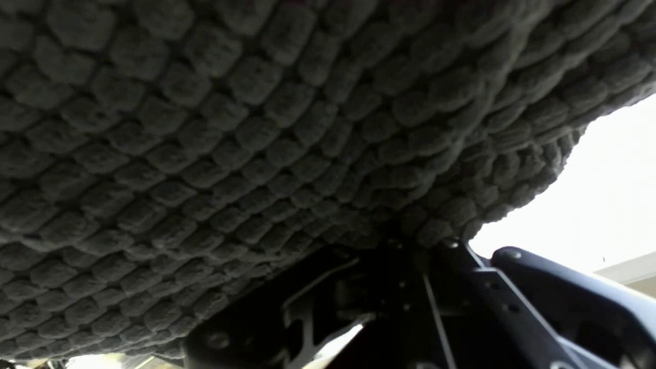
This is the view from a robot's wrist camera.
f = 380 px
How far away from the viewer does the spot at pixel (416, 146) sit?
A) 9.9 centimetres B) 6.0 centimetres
A) 9.9 centimetres
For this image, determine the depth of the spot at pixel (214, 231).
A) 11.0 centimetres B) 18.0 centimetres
A) 11.0 centimetres
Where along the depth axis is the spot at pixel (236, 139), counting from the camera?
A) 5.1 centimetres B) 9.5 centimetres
B) 9.5 centimetres
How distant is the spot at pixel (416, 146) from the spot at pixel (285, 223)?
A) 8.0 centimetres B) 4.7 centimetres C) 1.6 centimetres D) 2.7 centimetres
B) 4.7 centimetres
